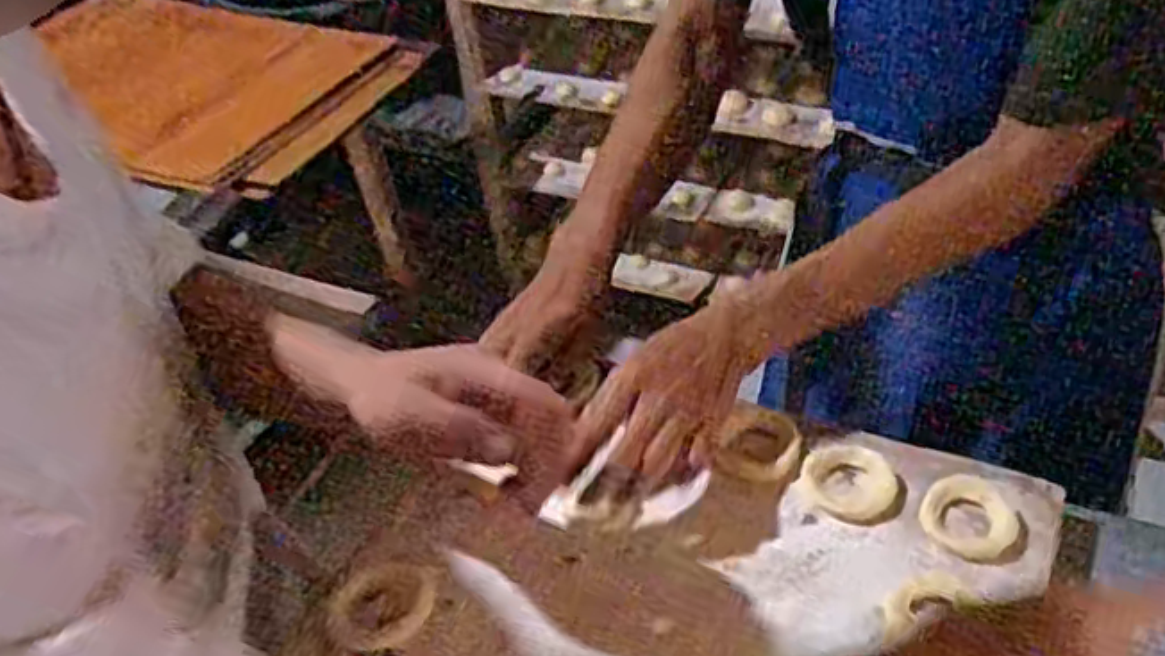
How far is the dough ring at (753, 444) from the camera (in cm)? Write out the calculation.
Opposite edges: (721, 433), (799, 459)
Real size: about 5.8 cm
Size in the image = sqrt((799 - 721)^2 + (459 - 433)^2) = 82 px
Focal length: about 990 px
Distance = focal length * real size / size in the image = 990 * 5.8 / 82 = 70.0 cm
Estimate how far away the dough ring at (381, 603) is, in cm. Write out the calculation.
Opposite edges: (325, 607), (434, 607)
Real size: about 6.8 cm
Size in the image = 434 - 325 = 109 px
Distance = focal length * real size / size in the image = 990 * 6.8 / 109 = 61.8 cm
